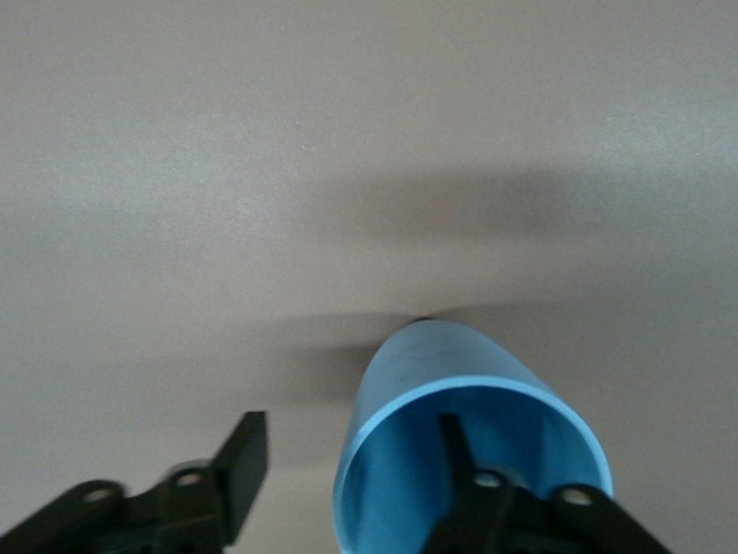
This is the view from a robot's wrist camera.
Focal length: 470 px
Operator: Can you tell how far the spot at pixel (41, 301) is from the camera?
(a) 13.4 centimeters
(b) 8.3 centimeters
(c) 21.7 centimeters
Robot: c
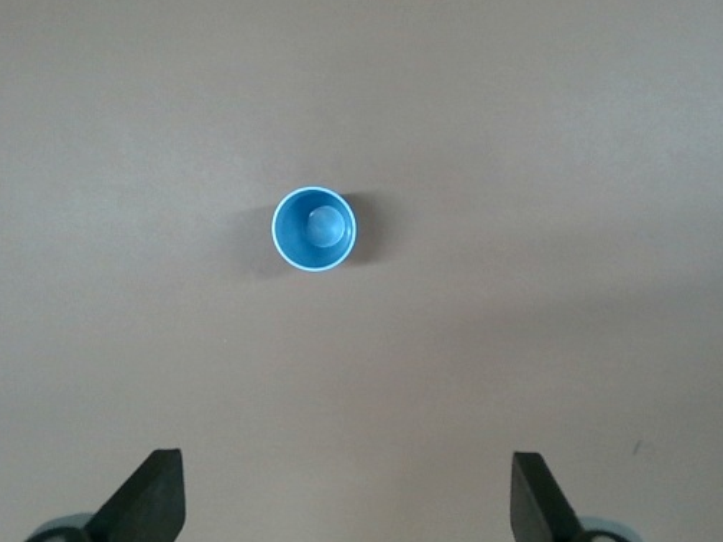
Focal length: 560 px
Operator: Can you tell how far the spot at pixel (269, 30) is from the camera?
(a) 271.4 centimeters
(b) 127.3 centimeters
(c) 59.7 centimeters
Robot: c
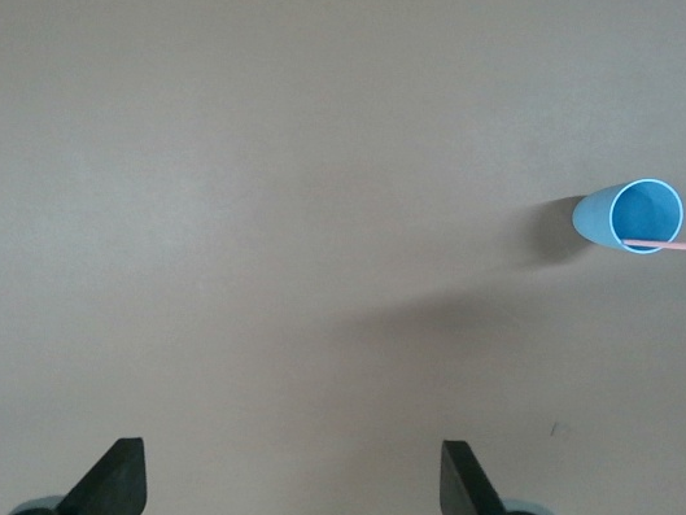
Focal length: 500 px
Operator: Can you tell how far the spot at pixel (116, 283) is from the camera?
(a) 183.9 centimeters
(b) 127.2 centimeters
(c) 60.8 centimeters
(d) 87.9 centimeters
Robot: c
